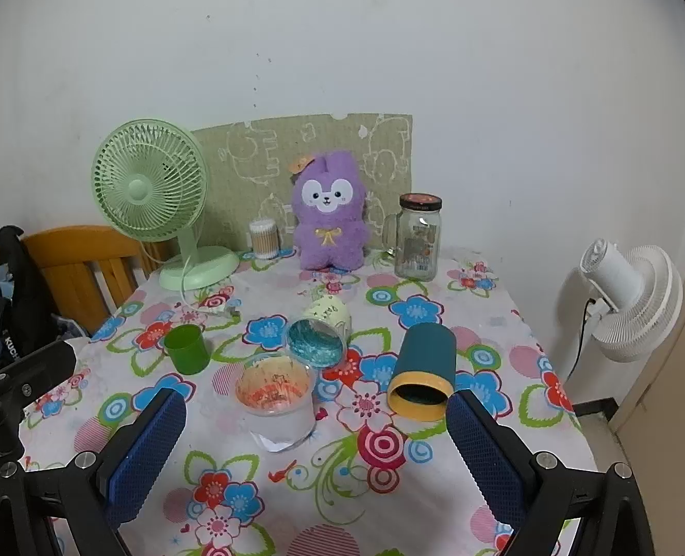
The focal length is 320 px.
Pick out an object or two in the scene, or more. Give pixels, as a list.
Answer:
- white floor fan [632, 300]

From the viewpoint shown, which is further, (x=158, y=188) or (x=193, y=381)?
(x=158, y=188)

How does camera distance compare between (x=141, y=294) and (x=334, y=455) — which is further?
(x=141, y=294)

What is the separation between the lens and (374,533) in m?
0.193

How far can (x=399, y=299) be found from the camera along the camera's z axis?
0.500 meters

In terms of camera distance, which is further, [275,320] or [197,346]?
[275,320]

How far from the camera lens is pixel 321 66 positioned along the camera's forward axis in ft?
1.680

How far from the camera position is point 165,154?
15.79 inches

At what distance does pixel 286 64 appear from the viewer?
0.510m

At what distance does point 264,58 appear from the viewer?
0.502 m

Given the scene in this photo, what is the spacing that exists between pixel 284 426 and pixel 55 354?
0.191 m

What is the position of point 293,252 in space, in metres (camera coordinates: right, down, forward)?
(-0.105, -0.057, 0.678)

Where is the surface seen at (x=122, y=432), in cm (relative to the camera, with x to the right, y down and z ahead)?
(-6.4, 4.5, 6.8)

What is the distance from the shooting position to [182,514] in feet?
0.641

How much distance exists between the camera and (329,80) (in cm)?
52.5

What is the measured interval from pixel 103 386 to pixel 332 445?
1.053 feet

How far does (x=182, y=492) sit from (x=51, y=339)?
0.915 m

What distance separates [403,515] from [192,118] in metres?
0.738
